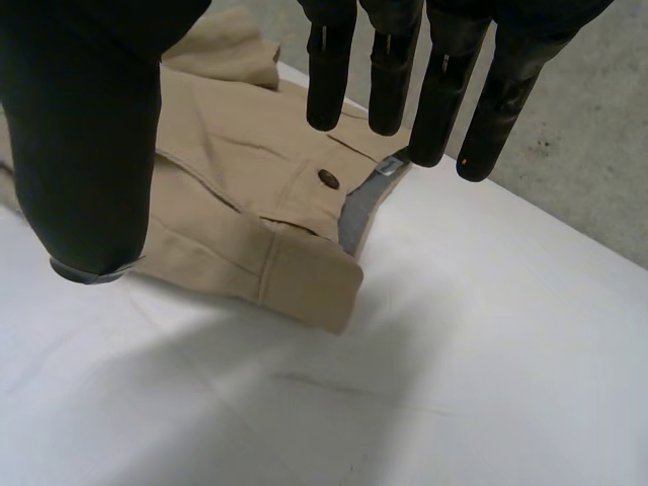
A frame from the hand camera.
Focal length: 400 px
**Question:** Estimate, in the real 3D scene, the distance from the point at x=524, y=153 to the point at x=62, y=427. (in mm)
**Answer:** 592 mm

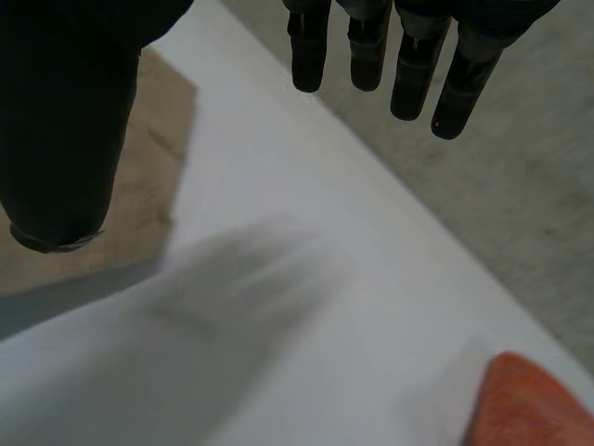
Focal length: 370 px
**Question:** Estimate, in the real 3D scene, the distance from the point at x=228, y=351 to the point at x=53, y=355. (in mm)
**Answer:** 88 mm

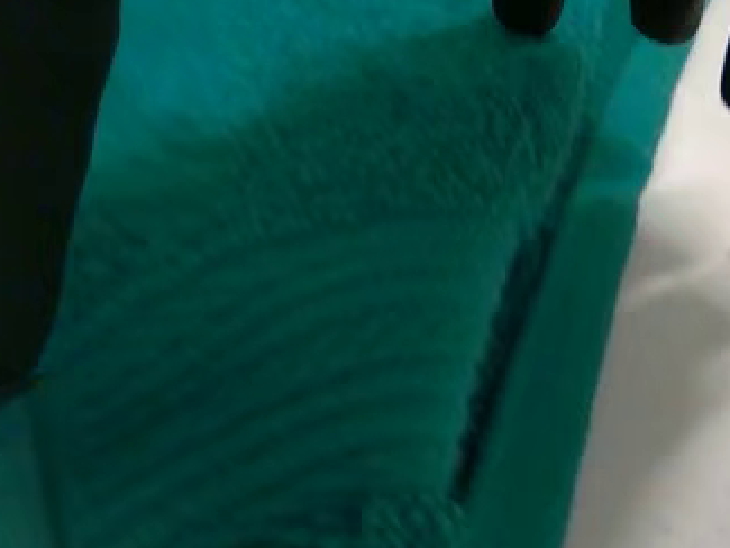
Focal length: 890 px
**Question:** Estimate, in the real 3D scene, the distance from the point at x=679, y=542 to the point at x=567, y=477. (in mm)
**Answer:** 21 mm

